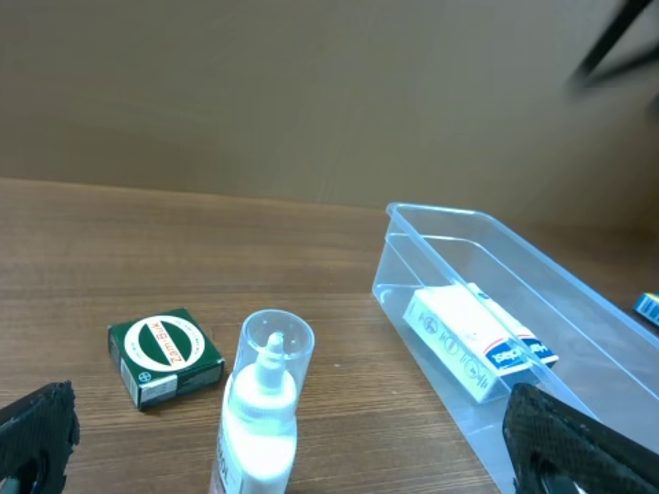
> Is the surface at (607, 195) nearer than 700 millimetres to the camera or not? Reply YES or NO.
NO.
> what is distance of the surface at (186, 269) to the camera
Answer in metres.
Approximately 0.442 metres.
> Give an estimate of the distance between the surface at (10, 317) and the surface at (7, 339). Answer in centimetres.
Approximately 2.6 centimetres.
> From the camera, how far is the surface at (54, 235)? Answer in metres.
Approximately 0.435 metres.
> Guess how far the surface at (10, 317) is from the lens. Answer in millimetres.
Approximately 325 millimetres.
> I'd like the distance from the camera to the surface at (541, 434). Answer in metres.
Approximately 0.085 metres.
